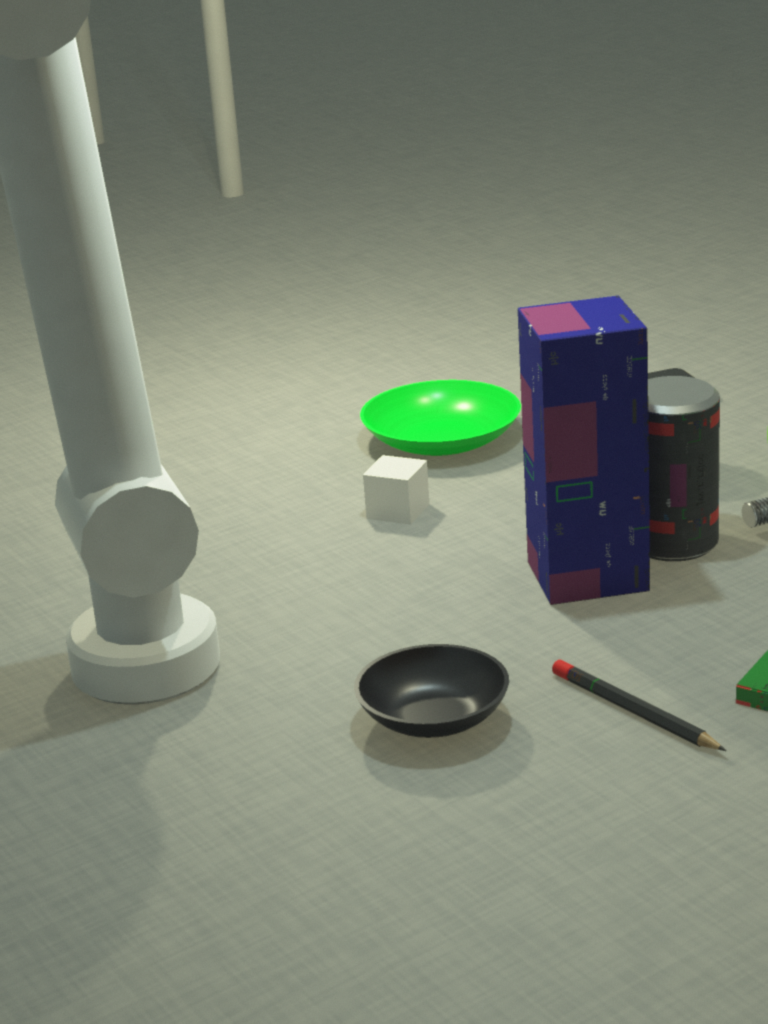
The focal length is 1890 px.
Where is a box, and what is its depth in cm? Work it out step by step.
Location: (585, 448)
Opposite edges: (581, 300), (593, 598)
Apparent span = sqrt((593 - 581)^2 + (598 - 300)^2) = 298 px
Physical span ≈ 20.8 cm
Depth = focal length * physical span / apparent span = 1890 * 20.8 / 298 = 131.9 cm
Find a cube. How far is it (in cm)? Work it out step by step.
Location: (396, 489)
Opposite edges: (396, 457), (396, 522)
Apparent span = 522 - 457 = 65 px
Physical span ≈ 5.2 cm
Depth = focal length * physical span / apparent span = 1890 * 5.2 / 65 = 151.2 cm
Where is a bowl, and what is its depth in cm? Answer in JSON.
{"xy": [440, 416], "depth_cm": 163.9}
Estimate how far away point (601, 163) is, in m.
2.361
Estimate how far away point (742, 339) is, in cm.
177.3
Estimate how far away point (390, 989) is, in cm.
96.8
